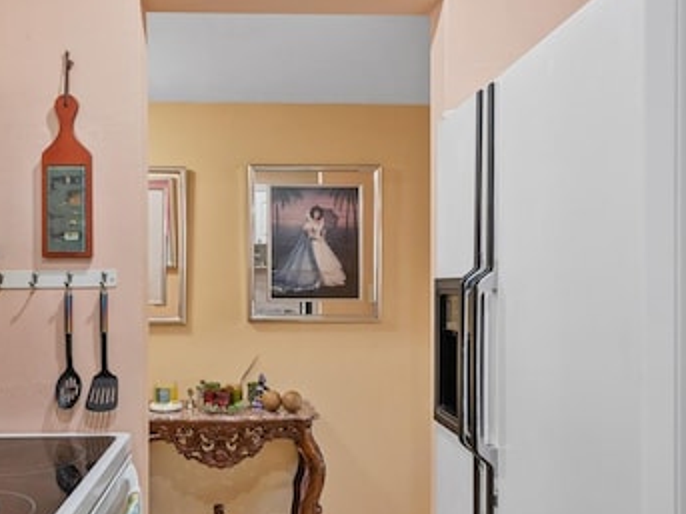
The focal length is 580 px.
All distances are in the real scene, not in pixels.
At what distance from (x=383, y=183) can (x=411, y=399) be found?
1.13 metres

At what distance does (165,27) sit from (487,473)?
1.89m

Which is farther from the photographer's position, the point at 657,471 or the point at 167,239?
the point at 167,239

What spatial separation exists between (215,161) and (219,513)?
1.75 meters

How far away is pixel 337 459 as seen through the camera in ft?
9.88

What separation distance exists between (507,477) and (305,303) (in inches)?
73.1

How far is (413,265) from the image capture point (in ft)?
10.2

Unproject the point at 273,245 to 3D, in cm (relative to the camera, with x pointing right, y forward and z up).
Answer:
(-37, 297, 6)

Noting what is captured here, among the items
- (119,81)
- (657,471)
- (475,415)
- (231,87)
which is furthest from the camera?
(231,87)

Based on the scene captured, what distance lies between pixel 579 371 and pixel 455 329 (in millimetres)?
531

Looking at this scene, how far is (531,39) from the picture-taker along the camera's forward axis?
5.70 ft

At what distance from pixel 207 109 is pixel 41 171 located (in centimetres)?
156

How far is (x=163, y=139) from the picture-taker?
2.92 metres

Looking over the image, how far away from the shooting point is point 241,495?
9.51 feet

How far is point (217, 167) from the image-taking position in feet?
9.69

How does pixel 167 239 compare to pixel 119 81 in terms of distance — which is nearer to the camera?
pixel 119 81

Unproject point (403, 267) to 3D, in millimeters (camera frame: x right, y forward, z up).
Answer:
(293, 3113, -55)

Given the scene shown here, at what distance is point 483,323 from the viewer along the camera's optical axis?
51.1 inches

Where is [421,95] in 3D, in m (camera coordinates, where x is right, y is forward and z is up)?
(0.37, 3.05, 0.81)

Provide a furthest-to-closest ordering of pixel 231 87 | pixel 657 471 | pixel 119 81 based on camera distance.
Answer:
pixel 231 87
pixel 119 81
pixel 657 471

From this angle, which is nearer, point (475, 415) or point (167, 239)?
point (475, 415)

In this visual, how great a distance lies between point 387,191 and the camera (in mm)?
3112

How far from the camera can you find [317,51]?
247 cm
